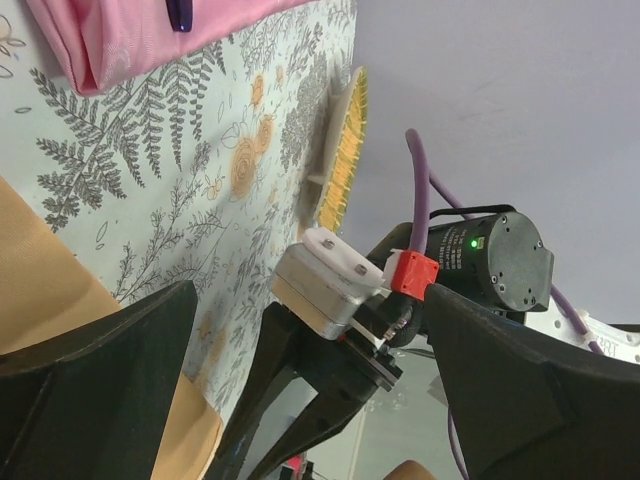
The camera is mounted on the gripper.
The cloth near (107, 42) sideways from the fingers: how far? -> Left 61mm.
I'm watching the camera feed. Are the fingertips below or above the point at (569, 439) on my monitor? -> Above.
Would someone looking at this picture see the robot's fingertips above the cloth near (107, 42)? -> No.
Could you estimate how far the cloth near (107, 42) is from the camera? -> Roughly 118mm.
